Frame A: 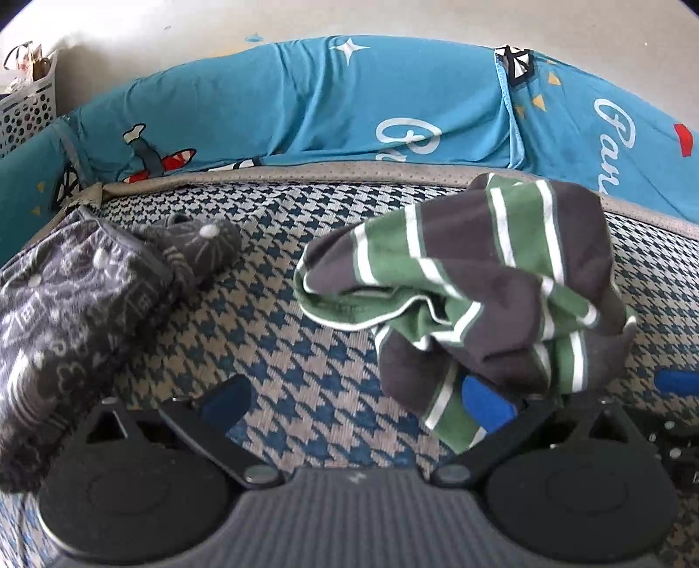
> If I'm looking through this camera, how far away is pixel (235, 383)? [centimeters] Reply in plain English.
12.4 cm.
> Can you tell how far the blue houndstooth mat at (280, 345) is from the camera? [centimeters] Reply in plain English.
That's 21.6 cm.
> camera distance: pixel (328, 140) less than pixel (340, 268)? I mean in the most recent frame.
no
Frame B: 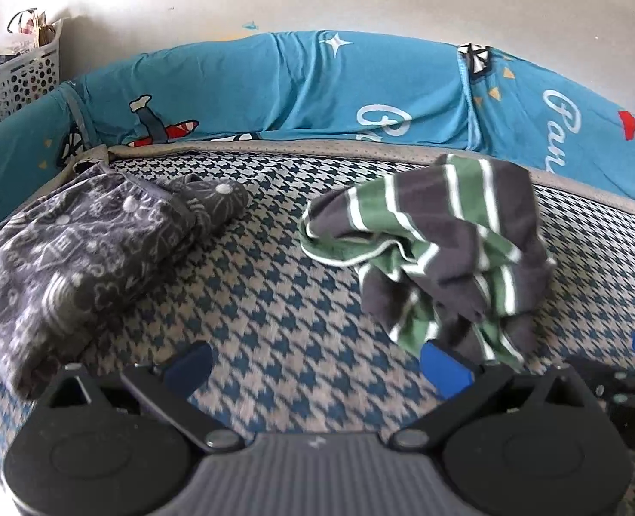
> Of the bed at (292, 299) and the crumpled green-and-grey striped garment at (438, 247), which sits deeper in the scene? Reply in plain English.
The bed, by depth.
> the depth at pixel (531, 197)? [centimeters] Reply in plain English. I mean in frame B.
Its depth is about 20.8 cm.
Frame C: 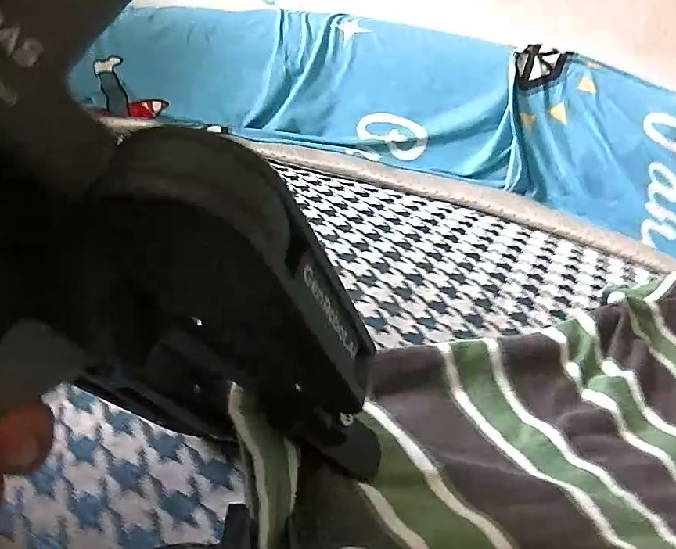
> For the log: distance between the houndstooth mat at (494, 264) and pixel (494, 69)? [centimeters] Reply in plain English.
Best guess: 24.8 cm.
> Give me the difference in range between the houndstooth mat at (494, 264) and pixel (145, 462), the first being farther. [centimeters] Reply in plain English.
The houndstooth mat at (494, 264) is farther by 22.6 cm.
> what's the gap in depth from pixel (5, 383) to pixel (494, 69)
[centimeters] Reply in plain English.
Depth difference is 45.0 cm.
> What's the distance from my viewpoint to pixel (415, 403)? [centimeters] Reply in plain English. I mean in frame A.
17.4 cm.
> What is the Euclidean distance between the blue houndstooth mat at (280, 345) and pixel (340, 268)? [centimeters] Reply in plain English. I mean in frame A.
Close to 7.5 cm.
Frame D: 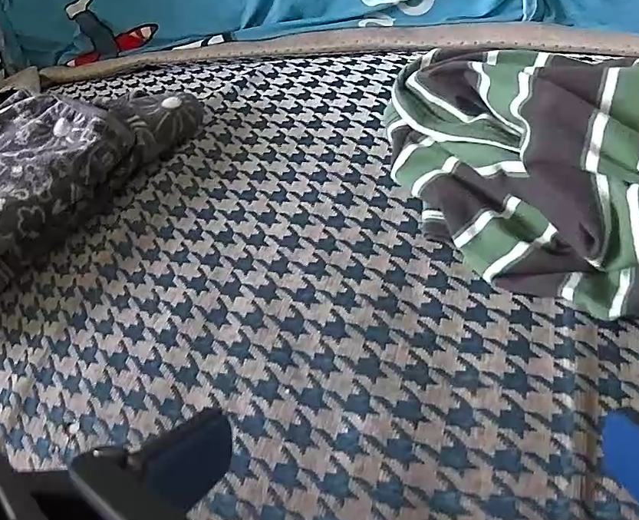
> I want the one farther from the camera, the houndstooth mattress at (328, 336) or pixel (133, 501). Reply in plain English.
The houndstooth mattress at (328, 336) is deeper.
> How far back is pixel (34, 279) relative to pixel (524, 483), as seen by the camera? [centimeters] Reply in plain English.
Pixel (34, 279) sits 17.1 cm further back.
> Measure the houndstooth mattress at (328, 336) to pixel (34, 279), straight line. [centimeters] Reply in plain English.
Roughly 23.9 cm.
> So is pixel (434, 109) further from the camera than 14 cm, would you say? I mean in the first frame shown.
yes
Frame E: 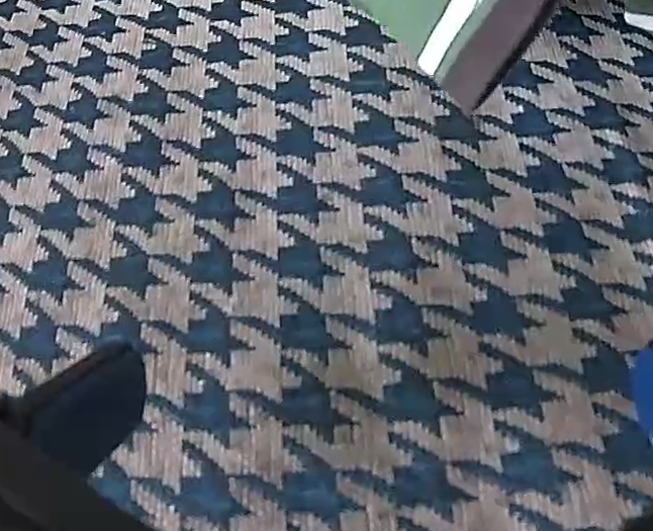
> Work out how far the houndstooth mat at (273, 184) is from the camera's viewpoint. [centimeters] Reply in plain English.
It's about 21.2 cm away.
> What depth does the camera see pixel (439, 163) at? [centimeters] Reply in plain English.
About 21.0 cm.
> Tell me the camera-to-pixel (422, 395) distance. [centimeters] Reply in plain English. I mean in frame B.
Maybe 19.8 cm.
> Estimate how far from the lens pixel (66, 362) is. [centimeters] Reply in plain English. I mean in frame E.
Estimated at 18.4 cm.
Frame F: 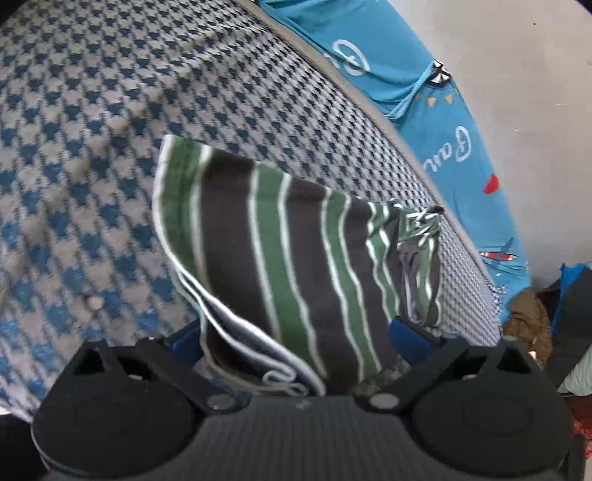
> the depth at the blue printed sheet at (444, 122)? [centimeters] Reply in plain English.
45.6 cm.
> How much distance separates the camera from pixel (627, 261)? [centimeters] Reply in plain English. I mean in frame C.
Close to 49.5 cm.
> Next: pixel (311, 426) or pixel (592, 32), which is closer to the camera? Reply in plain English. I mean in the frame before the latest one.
It's pixel (311, 426).
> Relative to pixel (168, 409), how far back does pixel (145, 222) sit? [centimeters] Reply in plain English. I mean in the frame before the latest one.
Estimated 3.4 cm.
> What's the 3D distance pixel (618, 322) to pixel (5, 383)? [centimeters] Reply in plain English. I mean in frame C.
It's about 33.0 cm.
